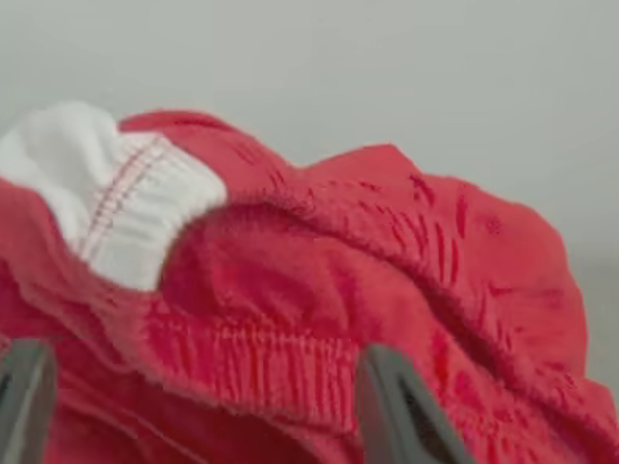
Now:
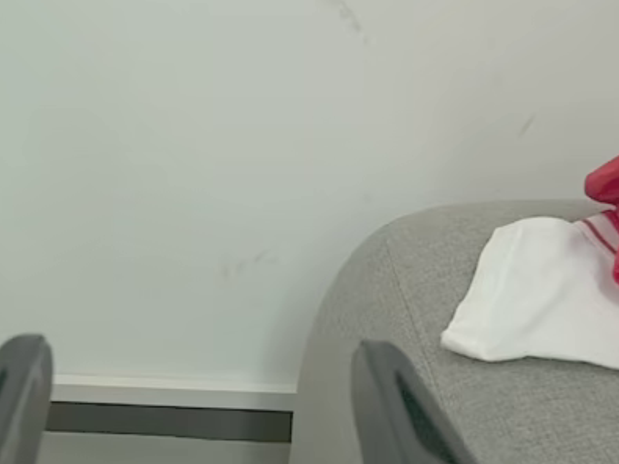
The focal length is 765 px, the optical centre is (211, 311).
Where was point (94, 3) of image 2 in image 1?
out of view
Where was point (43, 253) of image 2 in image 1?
out of view
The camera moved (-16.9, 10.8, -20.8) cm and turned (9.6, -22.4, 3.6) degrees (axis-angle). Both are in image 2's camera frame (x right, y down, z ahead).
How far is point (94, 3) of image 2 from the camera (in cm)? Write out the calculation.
Match in image 1: out of view, so can't triangulate
Estimated depth ≈ 58.5 cm
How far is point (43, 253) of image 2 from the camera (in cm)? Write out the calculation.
Match in image 1: out of view, so can't triangulate
Estimated depth ≈ 69.8 cm
